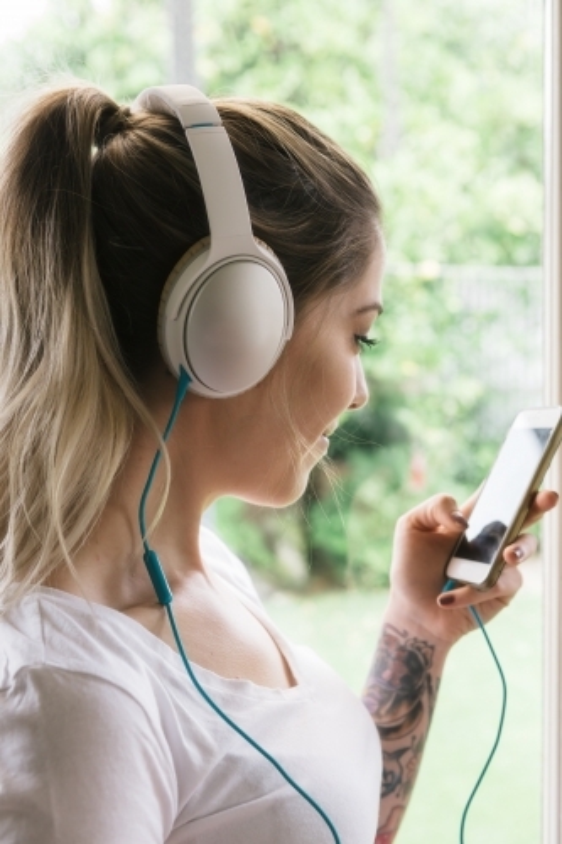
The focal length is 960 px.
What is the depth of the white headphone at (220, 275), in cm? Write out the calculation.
Edge pixels: (198, 89), (230, 398)
Actual span across the view ≈ 20.4 cm
Span in pixels = √((230 − 198)² + (398 − 89)²) = 311 px
Depth = focal length × actual span ÷ span in pixels = 960 × 20.4 ÷ 311 = 63.0 cm
